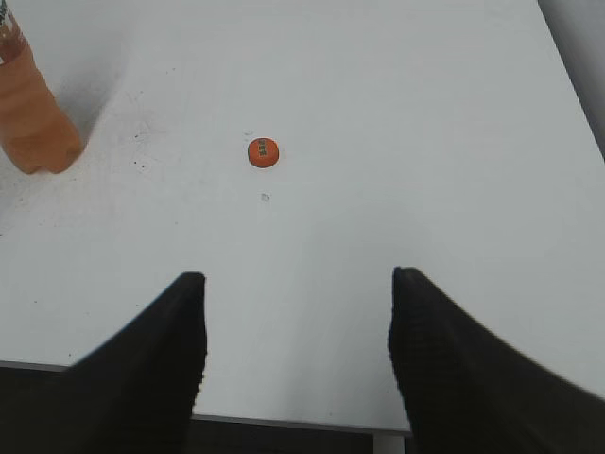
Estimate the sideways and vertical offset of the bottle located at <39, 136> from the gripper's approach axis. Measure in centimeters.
Aligning the claw with the bottle located at <39, 136> in gripper coordinates takes 21.8 cm to the left and 3.6 cm down.

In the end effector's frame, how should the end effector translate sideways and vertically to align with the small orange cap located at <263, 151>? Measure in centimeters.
The sideways and vertical offset from the gripper's axis to the small orange cap located at <263, 151> is 2.9 cm to the left and 5.8 cm down.

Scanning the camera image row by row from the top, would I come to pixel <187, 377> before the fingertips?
No.

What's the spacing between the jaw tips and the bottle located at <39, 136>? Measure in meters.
From the end effector fingertips to the bottle located at <39, 136> it is 0.371 m.

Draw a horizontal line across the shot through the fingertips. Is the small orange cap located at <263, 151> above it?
Yes.

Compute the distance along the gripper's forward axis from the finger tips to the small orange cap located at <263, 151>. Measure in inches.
The fingertips would draw even with the small orange cap located at <263, 151> after a forward move of 12.6 in.

